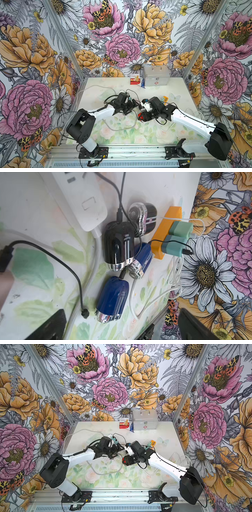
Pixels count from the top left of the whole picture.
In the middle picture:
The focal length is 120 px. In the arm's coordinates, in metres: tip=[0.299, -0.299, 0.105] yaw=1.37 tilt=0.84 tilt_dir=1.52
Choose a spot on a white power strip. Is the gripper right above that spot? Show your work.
White power strip: pixel (76, 187)
Going straight down, the gripper lands at: (72, 274)
Error right in the picture: about 0.007 m
Error up in the picture: about 0.095 m
Picture right, in the arm's axes = (cos(yaw), sin(yaw)) = (cos(1.37), sin(1.37)) = (0.199, 0.980)
Picture up, in the arm's axes = (-sin(yaw), cos(yaw)) = (-0.980, 0.199)
Move = error right * picture right + error up * picture up = 0.007 * (0.199, 0.980) + 0.095 * (-0.980, 0.199) = (-0.092, 0.026) m
Target = tip + move = (0.299, -0.299) + (-0.092, 0.026) = (0.207, -0.273) m
Length of the move = sqrt((-0.092)^2 + 0.026^2) = 0.096 m
Lined up (within 0.02 m)? 0.096 >= 0.02, so no
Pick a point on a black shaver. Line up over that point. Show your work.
Black shaver: pixel (118, 245)
Going straight down, the gripper lands at: (72, 274)
Error right in the picture: about 0.063 m
Error up in the picture: about 0.028 m
Picture right, in the arm's axes = (cos(yaw), sin(yaw)) = (cos(1.37), sin(1.37)) = (0.199, 0.980)
Picture up, in the arm's axes = (-sin(yaw), cos(yaw)) = (-0.980, 0.199)
Move = error right * picture right + error up * picture up = 0.063 * (0.199, 0.980) + 0.028 * (-0.980, 0.199) = (-0.015, 0.067) m
Target = tip + move = (0.299, -0.299) + (-0.015, 0.067) = (0.284, -0.232) m
Length of the move = sqrt((-0.015)^2 + 0.067^2) = 0.069 m
Lined up before moving (within 0.02 m)? 0.069 >= 0.02, so no
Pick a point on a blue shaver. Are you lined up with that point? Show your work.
Blue shaver: pixel (113, 299)
Going straight down, the gripper lands at: (72, 274)
Error right in the picture: about 0.049 m
Error up in the picture: about -0.055 m
Picture right, in the arm's axes = (cos(yaw), sin(yaw)) = (cos(1.37), sin(1.37)) = (0.199, 0.980)
Picture up, in the arm's axes = (-sin(yaw), cos(yaw)) = (-0.980, 0.199)
Move = error right * picture right + error up * picture up = 0.049 * (0.199, 0.980) + (-0.055) * (-0.980, 0.199) = (0.064, 0.037) m
Target = tip + move = (0.299, -0.299) + (0.064, 0.037) = (0.363, -0.262) m
Length of the move = sqrt(0.064^2 + 0.037^2) = 0.074 m
Lined up (within 0.02 m)? 0.074 >= 0.02, so no
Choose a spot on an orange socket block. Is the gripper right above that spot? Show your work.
Orange socket block: pixel (164, 230)
Going straight down, the gripper lands at: (72, 274)
Error right in the picture: about 0.245 m
Error up in the picture: about 0.022 m
Picture right, in the arm's axes = (cos(yaw), sin(yaw)) = (cos(1.37), sin(1.37)) = (0.199, 0.980)
Picture up, in the arm's axes = (-sin(yaw), cos(yaw)) = (-0.980, 0.199)
Move = error right * picture right + error up * picture up = 0.245 * (0.199, 0.980) + 0.022 * (-0.980, 0.199) = (0.027, 0.244) m
Target = tip + move = (0.299, -0.299) + (0.027, 0.244) = (0.326, -0.055) m
Length of the move = sqrt(0.027^2 + 0.244^2) = 0.245 m
Lined up (within 0.02 m)? 0.245 >= 0.02, so no
